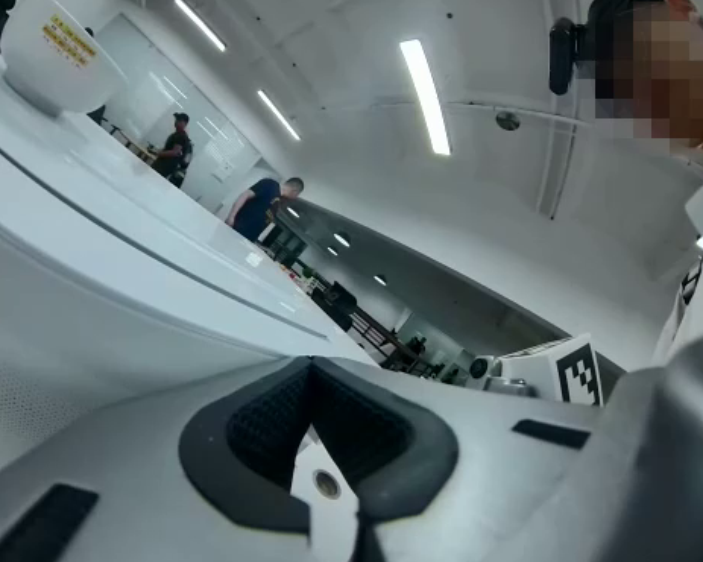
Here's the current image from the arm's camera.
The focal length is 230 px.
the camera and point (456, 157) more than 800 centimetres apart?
no
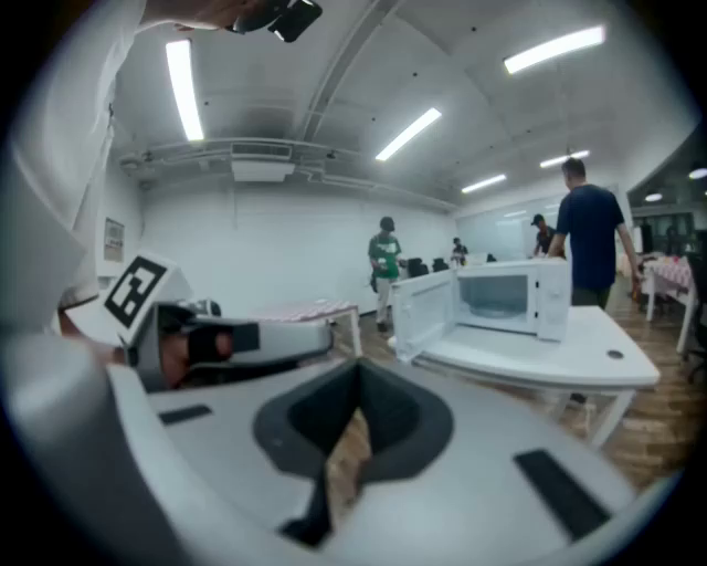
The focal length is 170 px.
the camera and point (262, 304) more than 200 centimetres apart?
yes
